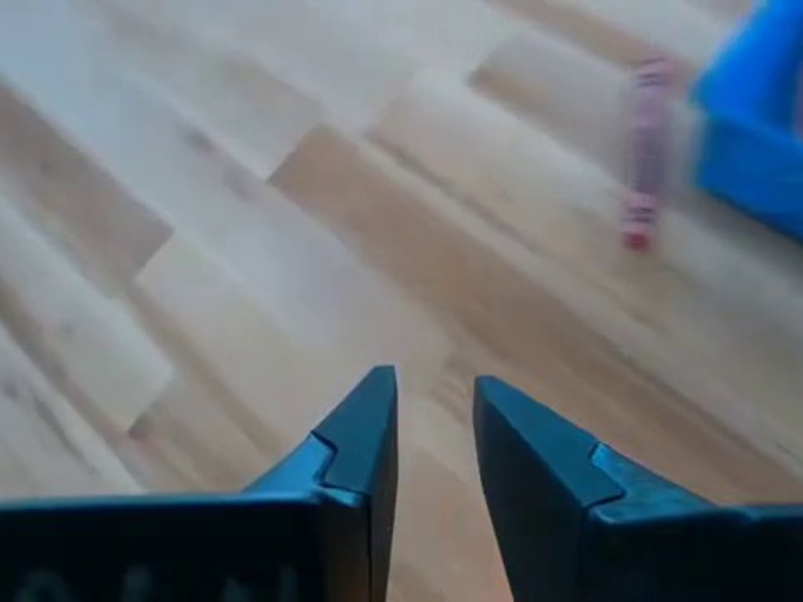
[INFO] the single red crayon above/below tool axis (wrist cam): up by 1.3 inches
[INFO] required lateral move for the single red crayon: right
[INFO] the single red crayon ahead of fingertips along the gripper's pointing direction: 5.3 inches
